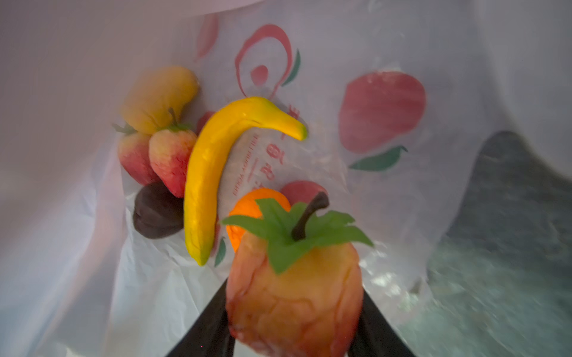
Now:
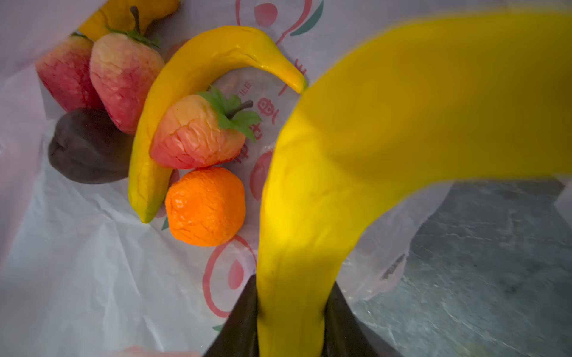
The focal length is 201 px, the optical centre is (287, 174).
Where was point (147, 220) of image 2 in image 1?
[202, 263]
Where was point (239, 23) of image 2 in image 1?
[241, 89]
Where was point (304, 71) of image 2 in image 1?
[298, 113]
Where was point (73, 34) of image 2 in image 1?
[138, 133]
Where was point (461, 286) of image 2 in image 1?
[507, 309]
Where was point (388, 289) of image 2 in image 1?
[420, 314]
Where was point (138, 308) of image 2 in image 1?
hidden
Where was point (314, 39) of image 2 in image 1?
[300, 87]
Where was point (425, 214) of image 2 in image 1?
[443, 231]
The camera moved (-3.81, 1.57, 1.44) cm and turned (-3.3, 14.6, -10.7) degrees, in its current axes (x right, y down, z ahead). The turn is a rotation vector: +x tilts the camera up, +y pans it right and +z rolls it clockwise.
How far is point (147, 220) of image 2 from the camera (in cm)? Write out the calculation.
Match in image 1: (202, 263)
Lens distortion: small
Without the rotation = (202, 263) rotated by (3.3, -14.6, 10.7) degrees = (118, 238)
Parallax in x = 118 - 147 = -29 px
Pixels from centre = 118 - 287 = -169 px
Depth = (focal length * move right - pixels from centre * move ahead) / parallax = (201 * (-3.81) - (-169) * 1.44) / (-29) = (-765.81 - (-243.36)) / (-29) = -522.45 / (-29) = 18.0 cm
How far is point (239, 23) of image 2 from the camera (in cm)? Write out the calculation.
Match in image 1: (241, 89)
Lens distortion: small, but non-square pixels can throw off triangulation
Depth by eye: about 16.6 cm
